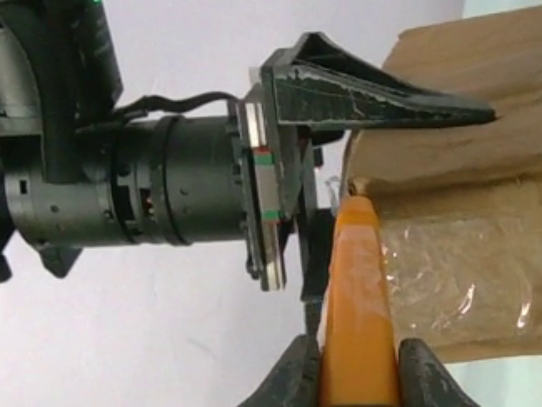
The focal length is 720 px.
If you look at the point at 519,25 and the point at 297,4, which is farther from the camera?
the point at 297,4

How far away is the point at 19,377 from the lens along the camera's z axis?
80.8 centimetres

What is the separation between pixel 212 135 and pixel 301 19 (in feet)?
2.09

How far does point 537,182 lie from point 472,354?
6.4 centimetres

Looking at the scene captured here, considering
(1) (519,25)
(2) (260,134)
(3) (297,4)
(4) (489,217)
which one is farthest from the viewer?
(3) (297,4)

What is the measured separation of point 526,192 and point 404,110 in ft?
0.21

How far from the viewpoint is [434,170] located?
218mm

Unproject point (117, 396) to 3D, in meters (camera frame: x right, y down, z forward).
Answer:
(-0.170, 0.217, 0.818)

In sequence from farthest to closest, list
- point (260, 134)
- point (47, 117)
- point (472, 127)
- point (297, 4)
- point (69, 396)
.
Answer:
point (297, 4), point (69, 396), point (47, 117), point (260, 134), point (472, 127)

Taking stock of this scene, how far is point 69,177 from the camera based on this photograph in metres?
0.32

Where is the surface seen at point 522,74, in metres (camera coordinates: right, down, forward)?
(0.103, -0.053, 0.287)

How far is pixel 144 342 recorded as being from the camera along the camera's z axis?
83.1 centimetres

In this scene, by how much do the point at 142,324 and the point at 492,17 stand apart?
1.891ft

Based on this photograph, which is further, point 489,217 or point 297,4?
point 297,4

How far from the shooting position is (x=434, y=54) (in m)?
0.35

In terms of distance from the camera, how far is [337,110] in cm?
26.5

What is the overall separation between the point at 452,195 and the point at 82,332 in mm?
677

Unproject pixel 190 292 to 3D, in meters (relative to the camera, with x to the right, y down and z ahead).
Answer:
(-0.090, 0.104, 0.846)

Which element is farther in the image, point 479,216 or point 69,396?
point 69,396

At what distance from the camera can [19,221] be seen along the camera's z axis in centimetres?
32.8

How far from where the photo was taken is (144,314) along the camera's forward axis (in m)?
0.84

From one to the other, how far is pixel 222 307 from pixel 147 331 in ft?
0.29

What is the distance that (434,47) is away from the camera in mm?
358
